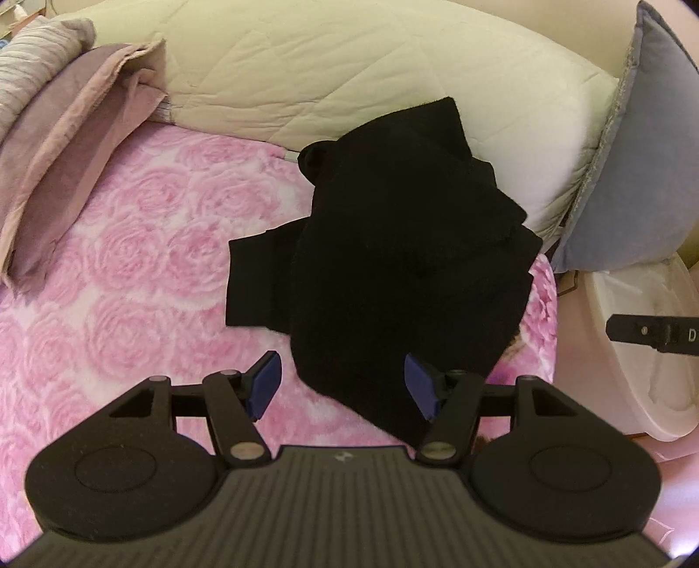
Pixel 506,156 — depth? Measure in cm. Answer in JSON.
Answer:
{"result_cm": 39.0}
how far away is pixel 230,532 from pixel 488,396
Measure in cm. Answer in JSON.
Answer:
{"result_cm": 7.9}
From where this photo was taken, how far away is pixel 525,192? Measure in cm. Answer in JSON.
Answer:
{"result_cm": 41.7}
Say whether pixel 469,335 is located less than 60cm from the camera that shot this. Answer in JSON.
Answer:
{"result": true}
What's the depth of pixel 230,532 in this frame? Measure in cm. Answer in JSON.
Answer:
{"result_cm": 3.8}
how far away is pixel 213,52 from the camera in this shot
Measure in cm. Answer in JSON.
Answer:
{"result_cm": 37.8}
